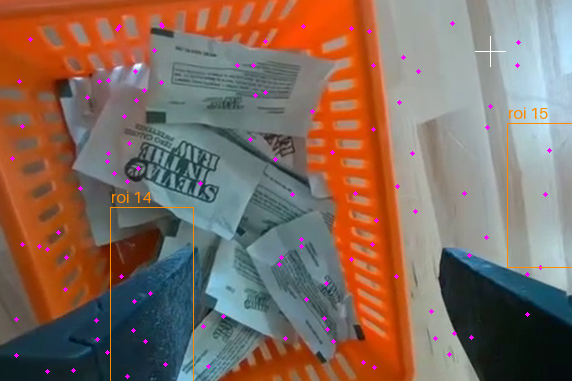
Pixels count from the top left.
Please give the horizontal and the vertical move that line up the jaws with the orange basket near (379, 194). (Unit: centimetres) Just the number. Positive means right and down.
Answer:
+2, -1
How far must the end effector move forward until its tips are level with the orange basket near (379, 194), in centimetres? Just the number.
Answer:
4
